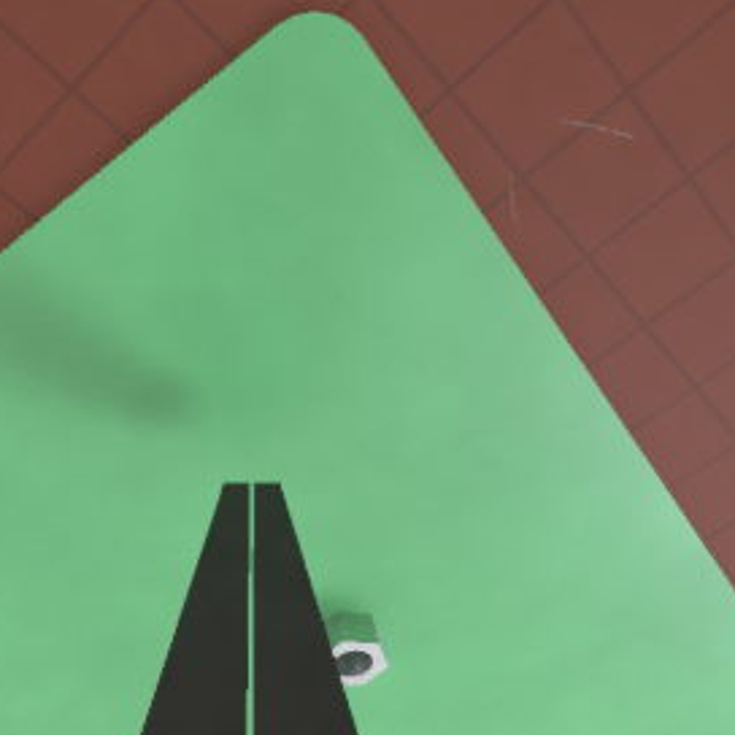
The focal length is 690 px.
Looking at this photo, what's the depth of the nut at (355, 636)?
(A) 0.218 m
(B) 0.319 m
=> (A)
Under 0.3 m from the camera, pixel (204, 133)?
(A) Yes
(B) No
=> (A)
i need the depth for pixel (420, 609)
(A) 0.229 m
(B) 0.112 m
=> (A)
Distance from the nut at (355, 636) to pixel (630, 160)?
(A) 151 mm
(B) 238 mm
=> (A)
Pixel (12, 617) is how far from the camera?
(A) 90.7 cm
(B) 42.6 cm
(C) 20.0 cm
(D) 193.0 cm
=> (C)
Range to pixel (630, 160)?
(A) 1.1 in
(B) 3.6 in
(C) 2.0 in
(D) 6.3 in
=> (D)
